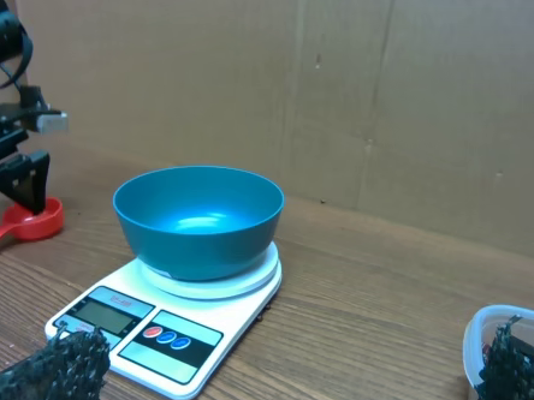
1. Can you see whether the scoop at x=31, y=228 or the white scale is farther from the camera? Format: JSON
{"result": "scoop"}
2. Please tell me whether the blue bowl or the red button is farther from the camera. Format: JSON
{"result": "blue bowl"}
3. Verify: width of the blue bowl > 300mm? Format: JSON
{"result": false}
